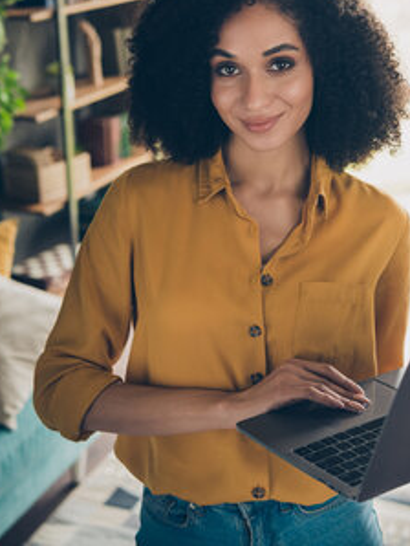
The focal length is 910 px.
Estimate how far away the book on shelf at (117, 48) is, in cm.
457.0
